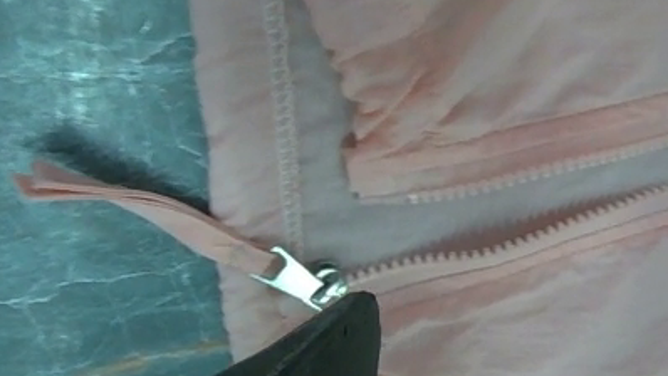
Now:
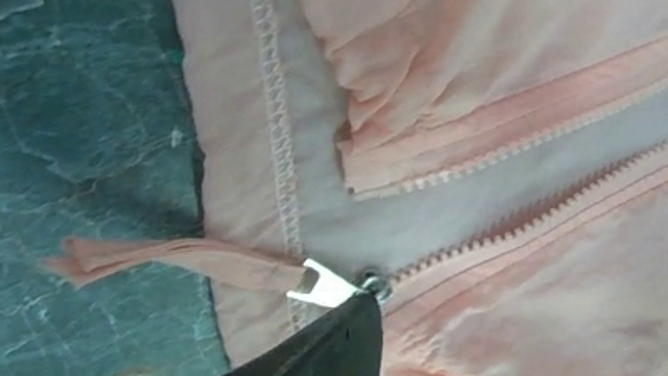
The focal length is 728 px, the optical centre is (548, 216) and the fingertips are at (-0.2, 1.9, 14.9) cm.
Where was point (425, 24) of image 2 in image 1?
[435, 47]
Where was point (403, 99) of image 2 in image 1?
[405, 116]
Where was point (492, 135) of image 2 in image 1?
[502, 160]
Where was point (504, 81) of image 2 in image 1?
[521, 109]
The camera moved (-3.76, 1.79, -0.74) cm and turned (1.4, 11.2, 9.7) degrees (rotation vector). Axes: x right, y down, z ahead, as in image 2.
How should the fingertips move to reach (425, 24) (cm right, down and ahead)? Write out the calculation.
In image 1: (435, 47)
Lens distortion: small
With the camera's turn undone = (435, 47) rotated by (-1.4, -11.2, -9.7) degrees = (257, 92)
Parallax in x = 257 − 425 = -168 px
Pixels from centre = 257 − 548 = -291 px
Depth = (focal length × move right − pixels from centre × move ahead) ÷ parallax = (728 × (-3.76) − (-291) × (-0.74)) ÷ (-168) = (-2737.28 − 215.34) ÷ (-168) = -2952.62 ÷ (-168) = 17.6 cm
Right of the camera = (x − centre x) × depth ÷ focal length = (425 − 548) × 17.6 ÷ 728 = -3.0 cm
Down from the camera = (y − centre y) × depth ÷ focal length = (24 − 216) × 17.6 ÷ 728 = -4.6 cm
Offset = (right, down, depth) − fingertips = (-3.0, -4.6, 17.6) − (-0.2, 1.9, 14.9) = (-2.8, -6.5, 2.7) cm
Would the fingertips close on that exact spot? no
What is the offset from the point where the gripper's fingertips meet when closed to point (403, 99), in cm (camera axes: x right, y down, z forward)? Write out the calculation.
In image 1: (405, 116)
Lens distortion: small
With the camera's turn undone = (405, 116) rotated by (-1.4, -11.2, -9.7) degrees = (236, 168)
Parallax in x = 236 − 403 = -167 px
Pixels from centre = 236 − 548 = -312 px
Depth = (focal length × move right − pixels from centre × move ahead) ÷ parallax = (728 × (-3.76) − (-312) × (-0.74)) ÷ (-167) = (-2737.28 − 230.88) ÷ (-167) = -2968.16 ÷ (-167) = 17.8 cm
Right of the camera = (x − centre x) × depth ÷ focal length = (403 − 548) × 17.8 ÷ 728 = -3.5 cm
Down from the camera = (y − centre y) × depth ÷ focal length = (99 − 216) × 17.8 ÷ 728 = -2.9 cm
Offset = (right, down, depth) − fingertips = (-3.5, -2.9, 17.8) − (-0.2, 1.9, 14.9) = (-3.3, -4.8, 2.9) cm
Would the fingertips close on that exact spot? no
